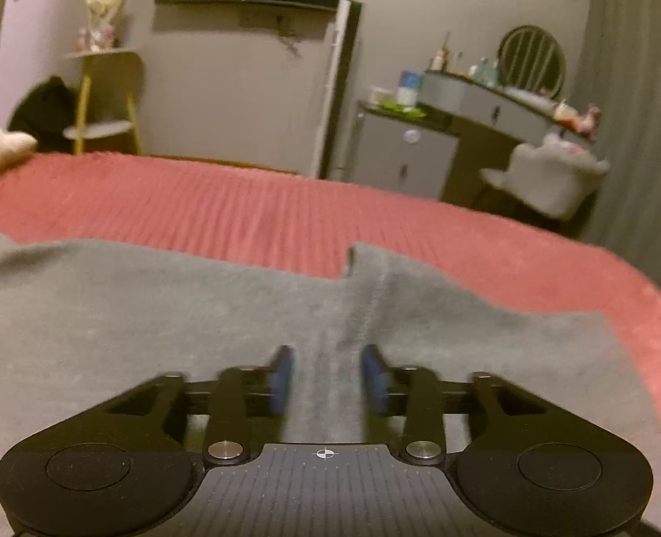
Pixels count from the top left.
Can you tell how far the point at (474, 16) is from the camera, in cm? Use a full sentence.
The point at (474, 16) has a depth from the camera of 128.6 cm.
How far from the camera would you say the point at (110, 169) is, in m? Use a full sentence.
From the viewpoint of this photo, the point at (110, 169) is 0.402 m away.
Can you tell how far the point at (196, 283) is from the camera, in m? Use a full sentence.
The estimated depth of the point at (196, 283) from the camera is 0.201 m.
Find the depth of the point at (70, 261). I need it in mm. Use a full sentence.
In this image, the depth of the point at (70, 261) is roughly 185 mm.
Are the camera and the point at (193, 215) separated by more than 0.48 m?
No.
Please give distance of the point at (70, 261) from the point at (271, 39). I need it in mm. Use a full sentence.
The distance of the point at (70, 261) from the point at (271, 39) is about 1734 mm.
